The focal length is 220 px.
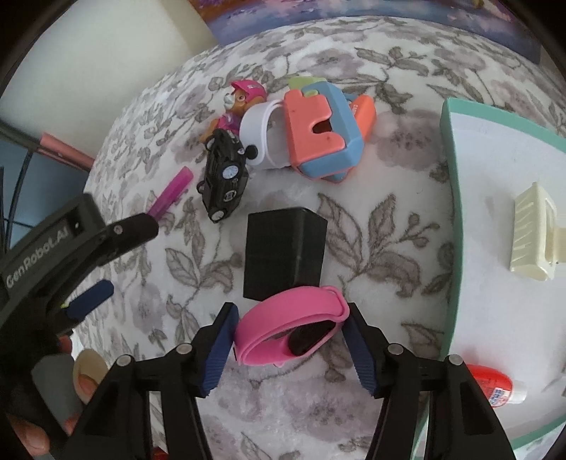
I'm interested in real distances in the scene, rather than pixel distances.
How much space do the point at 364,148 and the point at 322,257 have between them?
8.4cm

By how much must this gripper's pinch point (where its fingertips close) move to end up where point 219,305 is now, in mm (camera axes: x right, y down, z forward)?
(-53, 7, 29)

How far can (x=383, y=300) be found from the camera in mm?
116

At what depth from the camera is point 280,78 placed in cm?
18.0

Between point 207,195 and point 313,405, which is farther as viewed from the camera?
point 207,195

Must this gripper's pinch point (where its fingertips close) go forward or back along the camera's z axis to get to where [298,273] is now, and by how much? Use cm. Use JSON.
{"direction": "back", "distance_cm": 2.1}

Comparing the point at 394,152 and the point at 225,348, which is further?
the point at 394,152

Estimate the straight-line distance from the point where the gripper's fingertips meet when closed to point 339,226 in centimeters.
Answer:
6.0

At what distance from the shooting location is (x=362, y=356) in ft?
0.261

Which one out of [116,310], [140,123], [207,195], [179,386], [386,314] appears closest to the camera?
[179,386]

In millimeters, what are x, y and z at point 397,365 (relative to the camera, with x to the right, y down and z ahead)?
(41, 43, 64)

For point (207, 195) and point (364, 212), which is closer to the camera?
point (364, 212)

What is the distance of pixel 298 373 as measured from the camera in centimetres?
12.7

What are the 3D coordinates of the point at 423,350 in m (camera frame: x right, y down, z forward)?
(0.082, 0.060, 0.100)

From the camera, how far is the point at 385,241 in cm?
12.1

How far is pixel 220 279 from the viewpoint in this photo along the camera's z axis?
0.531ft

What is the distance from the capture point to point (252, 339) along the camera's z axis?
3.67 inches

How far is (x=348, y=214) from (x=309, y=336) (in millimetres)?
77

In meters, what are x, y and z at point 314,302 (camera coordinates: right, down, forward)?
(0.012, 0.024, 0.096)

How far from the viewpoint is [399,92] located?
12.8cm

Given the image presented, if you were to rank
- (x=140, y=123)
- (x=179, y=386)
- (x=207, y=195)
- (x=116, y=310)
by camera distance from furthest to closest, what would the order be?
(x=140, y=123), (x=116, y=310), (x=207, y=195), (x=179, y=386)

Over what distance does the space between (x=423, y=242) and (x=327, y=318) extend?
7.5cm

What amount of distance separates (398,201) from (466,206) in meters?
0.048

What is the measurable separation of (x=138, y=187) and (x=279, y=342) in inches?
11.10

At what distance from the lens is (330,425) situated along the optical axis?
11.0 centimetres

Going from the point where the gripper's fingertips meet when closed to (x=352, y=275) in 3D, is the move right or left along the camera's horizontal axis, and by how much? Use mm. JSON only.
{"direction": "right", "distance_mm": 38}

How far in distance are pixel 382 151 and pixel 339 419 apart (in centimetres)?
18.6
